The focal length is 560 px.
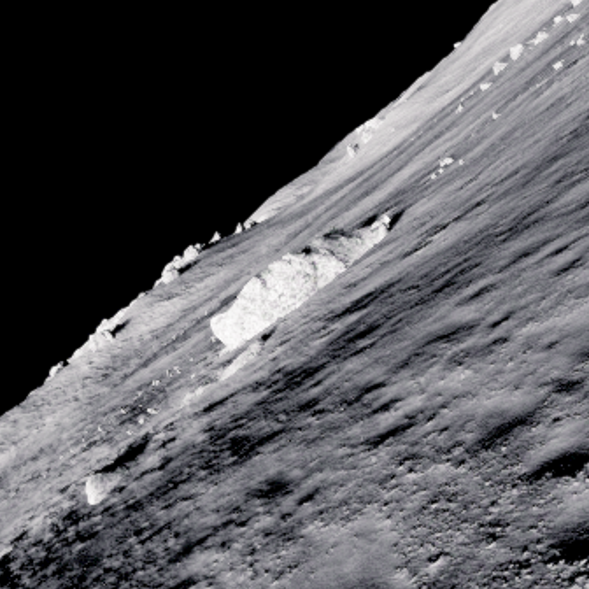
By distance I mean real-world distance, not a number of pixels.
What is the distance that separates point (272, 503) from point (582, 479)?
5099mm

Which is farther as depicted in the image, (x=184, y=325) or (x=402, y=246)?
(x=184, y=325)

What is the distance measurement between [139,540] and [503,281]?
8900 millimetres

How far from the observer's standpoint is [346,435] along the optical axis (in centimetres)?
890

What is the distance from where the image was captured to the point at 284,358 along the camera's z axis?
1780 centimetres

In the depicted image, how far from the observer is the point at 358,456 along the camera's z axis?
7.90m

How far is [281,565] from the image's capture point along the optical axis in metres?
6.61

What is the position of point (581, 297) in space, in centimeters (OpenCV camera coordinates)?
(397, 6, 758)

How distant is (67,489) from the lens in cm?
2500

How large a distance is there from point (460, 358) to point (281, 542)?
3.87 metres

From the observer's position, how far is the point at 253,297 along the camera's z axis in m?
25.3

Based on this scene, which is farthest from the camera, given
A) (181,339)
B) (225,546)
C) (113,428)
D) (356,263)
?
(181,339)

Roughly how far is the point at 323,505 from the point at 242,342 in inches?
758

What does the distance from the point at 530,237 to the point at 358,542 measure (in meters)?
7.99

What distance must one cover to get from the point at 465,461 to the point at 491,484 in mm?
670

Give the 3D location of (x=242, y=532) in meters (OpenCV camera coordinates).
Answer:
(-0.79, 3.65, 8.22)

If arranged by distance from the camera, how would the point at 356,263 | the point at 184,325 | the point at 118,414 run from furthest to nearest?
the point at 184,325 → the point at 118,414 → the point at 356,263

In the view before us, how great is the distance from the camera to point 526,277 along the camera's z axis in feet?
31.6

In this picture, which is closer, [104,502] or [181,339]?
[104,502]

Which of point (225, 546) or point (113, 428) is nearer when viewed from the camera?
point (225, 546)

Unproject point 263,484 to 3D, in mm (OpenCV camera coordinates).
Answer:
(-521, 3308, 9381)

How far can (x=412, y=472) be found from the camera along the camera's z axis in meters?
6.51

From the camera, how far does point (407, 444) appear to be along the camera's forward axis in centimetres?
724
